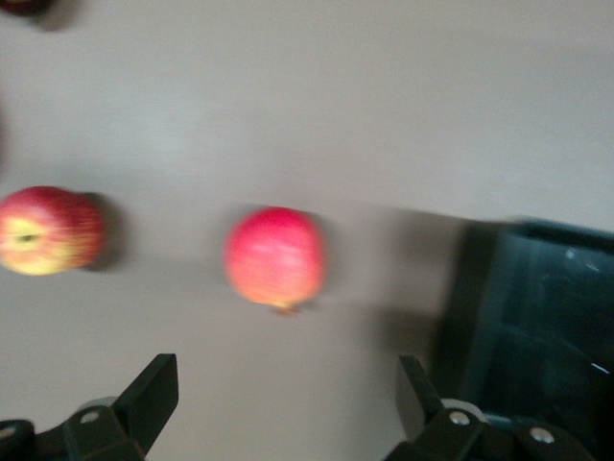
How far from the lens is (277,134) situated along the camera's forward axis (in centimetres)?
32.0

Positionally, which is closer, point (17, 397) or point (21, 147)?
point (21, 147)

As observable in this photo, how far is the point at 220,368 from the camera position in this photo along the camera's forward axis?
0.353m

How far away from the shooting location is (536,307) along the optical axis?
0.328 m

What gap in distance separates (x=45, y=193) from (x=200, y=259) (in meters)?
0.131

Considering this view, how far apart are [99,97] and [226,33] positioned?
0.126 metres

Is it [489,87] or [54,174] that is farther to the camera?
[54,174]

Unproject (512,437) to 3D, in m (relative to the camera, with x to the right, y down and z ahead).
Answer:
(0.056, 0.056, 0.102)

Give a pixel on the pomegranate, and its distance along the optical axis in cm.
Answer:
(275, 255), 26.7 cm

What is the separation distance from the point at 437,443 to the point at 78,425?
95 millimetres

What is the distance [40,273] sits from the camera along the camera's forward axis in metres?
0.290

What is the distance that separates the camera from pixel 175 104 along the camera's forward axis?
0.321 meters

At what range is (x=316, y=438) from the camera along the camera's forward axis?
35.7cm

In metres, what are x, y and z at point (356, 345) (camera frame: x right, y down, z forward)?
(0.043, 0.102, 0.343)

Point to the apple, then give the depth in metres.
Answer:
(48, 231), 0.282 metres

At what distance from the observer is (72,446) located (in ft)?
0.303

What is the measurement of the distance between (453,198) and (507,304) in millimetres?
108

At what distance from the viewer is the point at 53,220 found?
0.282 metres

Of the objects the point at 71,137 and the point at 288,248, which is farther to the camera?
the point at 71,137
